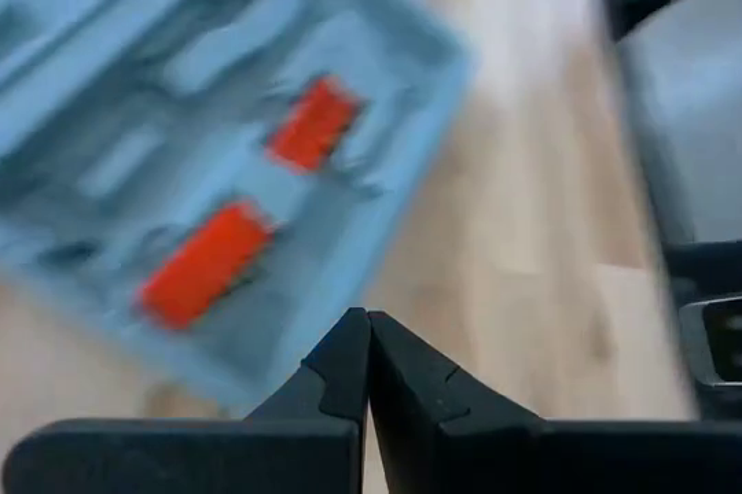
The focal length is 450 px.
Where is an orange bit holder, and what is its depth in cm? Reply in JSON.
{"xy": [191, 280], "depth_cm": 15.5}
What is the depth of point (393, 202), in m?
0.197
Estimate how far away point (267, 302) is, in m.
0.167
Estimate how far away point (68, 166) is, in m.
0.153
